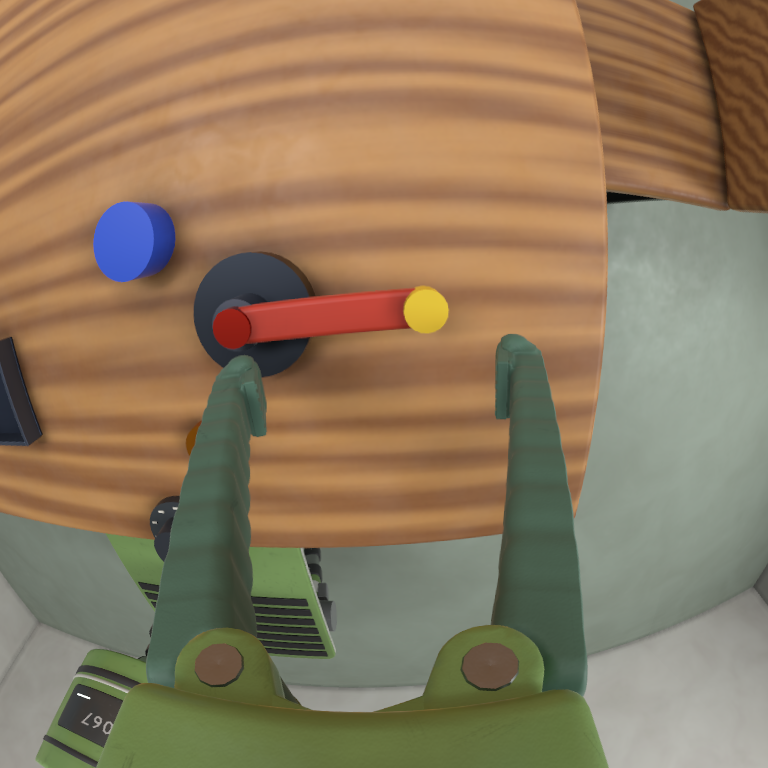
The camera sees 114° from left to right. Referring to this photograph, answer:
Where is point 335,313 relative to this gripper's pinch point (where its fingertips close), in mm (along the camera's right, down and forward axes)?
(-28, -40, 12)

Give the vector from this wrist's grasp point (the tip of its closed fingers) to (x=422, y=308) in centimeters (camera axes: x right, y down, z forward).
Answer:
(2.7, -4.1, 0.2)

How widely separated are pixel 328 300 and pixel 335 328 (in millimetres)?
19

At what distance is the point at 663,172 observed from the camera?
474 millimetres

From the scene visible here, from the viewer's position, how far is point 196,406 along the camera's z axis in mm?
335

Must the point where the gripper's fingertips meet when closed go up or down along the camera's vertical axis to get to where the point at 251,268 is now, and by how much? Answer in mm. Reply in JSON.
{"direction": "up", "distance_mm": 81}

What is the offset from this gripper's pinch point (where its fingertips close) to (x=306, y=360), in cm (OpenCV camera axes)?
(-6.1, -1.4, 8.5)

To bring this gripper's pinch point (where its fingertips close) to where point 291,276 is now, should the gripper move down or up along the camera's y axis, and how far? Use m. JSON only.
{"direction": "up", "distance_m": 0.074}

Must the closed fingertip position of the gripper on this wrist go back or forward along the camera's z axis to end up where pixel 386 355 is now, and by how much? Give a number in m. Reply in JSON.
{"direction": "forward", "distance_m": 0.084}

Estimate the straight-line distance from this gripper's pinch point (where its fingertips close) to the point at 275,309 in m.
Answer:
0.081

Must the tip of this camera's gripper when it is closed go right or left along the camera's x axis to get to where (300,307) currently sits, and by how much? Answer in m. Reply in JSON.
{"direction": "left", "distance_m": 0.051}

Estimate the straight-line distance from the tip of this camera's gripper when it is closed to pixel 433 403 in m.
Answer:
0.112

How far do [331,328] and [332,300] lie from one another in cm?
1.8

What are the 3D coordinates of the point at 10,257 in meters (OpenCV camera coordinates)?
(-0.419, -0.142, 0.272)

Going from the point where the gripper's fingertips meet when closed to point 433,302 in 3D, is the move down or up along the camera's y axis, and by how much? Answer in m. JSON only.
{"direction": "up", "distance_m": 0.045}

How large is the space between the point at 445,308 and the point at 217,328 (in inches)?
6.00

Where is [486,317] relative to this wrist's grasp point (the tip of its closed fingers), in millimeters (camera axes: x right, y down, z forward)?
(87, -49, 72)

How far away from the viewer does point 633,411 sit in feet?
3.866

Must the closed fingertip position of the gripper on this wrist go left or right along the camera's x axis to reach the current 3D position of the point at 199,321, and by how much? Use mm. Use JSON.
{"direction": "left", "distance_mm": 144}

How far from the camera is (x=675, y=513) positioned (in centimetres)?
137.3
